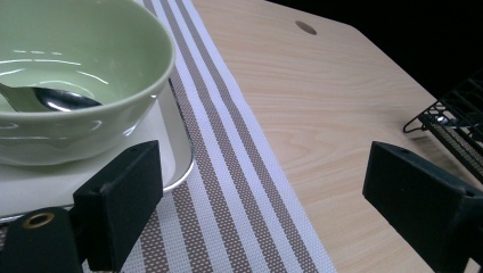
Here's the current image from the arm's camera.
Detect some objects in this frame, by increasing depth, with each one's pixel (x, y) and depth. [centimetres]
1. metal spoon: [25, 99], 11.9 cm
2. white tray: [23, 190], 12.4 cm
3. green bowl: [116, 54], 16.7 cm
4. striped placemat: [237, 209], 16.8 cm

